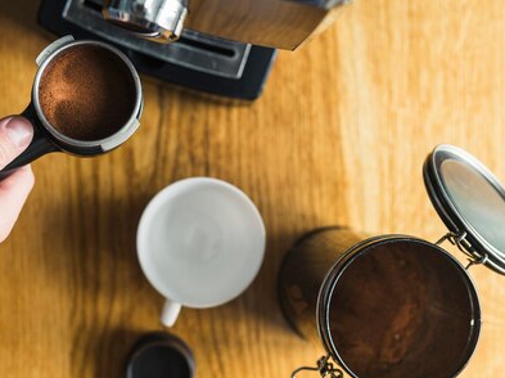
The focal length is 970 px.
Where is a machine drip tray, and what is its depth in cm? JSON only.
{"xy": [163, 58], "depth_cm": 64.8}
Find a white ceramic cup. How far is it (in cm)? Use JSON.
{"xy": [199, 244], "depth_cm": 68.6}
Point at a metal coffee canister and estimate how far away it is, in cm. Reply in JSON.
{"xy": [404, 287], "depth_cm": 62.0}
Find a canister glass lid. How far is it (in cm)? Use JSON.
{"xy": [479, 212], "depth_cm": 61.3}
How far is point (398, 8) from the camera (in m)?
0.71
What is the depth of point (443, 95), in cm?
70.6
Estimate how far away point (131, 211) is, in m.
0.69
